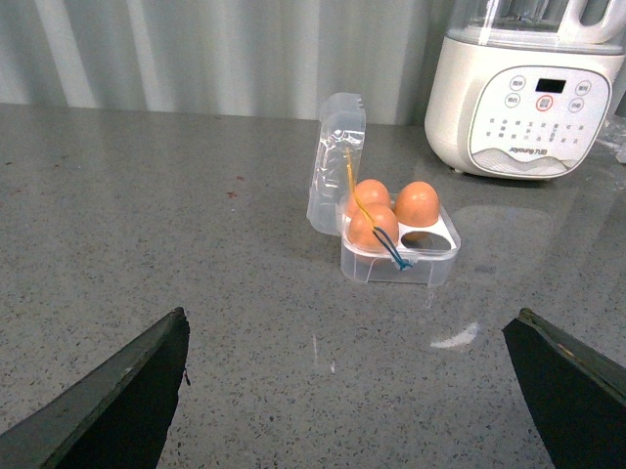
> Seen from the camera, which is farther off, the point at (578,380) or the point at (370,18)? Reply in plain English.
Of the point at (578,380) and the point at (370,18), the one with the larger depth is the point at (370,18).
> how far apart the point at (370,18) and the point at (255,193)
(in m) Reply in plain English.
The actual distance between the point at (370,18) and the point at (255,193) is close to 0.413 metres.
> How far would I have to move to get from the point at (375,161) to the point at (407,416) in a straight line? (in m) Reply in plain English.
The actual distance between the point at (375,161) and the point at (407,416) is close to 0.427 metres.
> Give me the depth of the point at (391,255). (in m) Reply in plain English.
From the lens, the point at (391,255) is about 0.311 metres away.
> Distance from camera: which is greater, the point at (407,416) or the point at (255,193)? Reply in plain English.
Of the point at (407,416) and the point at (255,193), the one farther from the camera is the point at (255,193).
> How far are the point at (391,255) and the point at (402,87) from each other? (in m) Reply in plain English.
The distance from the point at (391,255) to the point at (402,87) is 0.513 metres.
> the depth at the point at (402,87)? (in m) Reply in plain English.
From the viewpoint of this photo, the point at (402,87) is 0.718 metres away.
